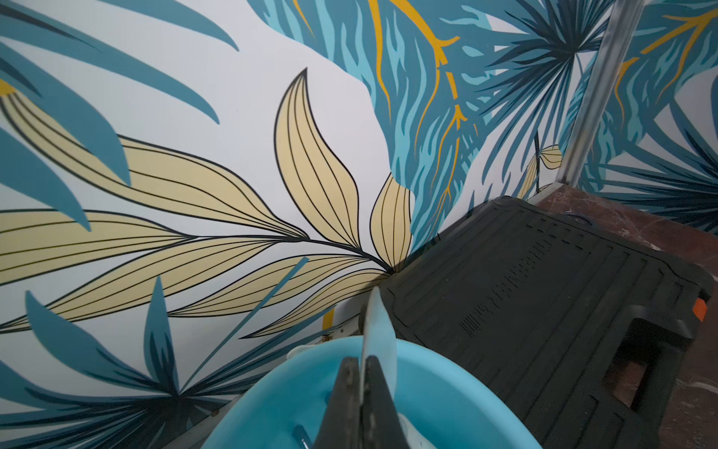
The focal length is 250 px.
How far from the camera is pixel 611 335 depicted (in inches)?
10.56

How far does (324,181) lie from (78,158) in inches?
7.97

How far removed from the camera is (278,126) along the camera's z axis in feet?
0.817

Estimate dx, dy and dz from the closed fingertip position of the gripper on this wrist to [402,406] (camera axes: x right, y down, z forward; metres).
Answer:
(0.038, 0.094, 0.117)

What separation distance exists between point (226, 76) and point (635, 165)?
30.81 inches

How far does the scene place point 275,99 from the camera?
9.35 inches

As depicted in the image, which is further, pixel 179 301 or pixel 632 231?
pixel 632 231

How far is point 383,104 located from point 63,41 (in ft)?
0.856

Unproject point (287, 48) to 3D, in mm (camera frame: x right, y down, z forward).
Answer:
(-64, -148, 226)

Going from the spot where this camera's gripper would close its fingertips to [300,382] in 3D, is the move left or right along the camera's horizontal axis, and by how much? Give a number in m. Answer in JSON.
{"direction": "left", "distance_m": 0.043}

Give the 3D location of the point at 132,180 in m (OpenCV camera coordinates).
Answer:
(-0.185, -0.033, 0.205)

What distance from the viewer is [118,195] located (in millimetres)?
204

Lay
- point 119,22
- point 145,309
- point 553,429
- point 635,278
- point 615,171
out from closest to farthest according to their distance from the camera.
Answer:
point 119,22, point 553,429, point 145,309, point 635,278, point 615,171

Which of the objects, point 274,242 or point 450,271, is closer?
point 274,242

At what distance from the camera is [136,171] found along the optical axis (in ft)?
0.670

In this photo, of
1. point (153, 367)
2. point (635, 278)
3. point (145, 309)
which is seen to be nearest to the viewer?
point (145, 309)

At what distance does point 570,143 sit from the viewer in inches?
23.69

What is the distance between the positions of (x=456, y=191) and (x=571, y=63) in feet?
1.070

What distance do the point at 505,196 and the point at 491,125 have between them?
0.421 ft

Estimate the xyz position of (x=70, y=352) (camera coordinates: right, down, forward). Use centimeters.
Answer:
(-26.6, 11.1, 23.1)

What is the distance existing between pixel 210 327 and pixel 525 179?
2.139ft

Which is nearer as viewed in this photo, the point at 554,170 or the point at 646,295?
the point at 646,295

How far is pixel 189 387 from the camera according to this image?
0.317 m

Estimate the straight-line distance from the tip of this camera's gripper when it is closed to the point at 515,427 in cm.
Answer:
11.5

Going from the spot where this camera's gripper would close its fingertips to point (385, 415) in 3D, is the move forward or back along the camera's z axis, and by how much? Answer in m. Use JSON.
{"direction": "back", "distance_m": 0.030}

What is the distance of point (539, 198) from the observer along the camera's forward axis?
0.596 metres

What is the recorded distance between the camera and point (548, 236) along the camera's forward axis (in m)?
0.386
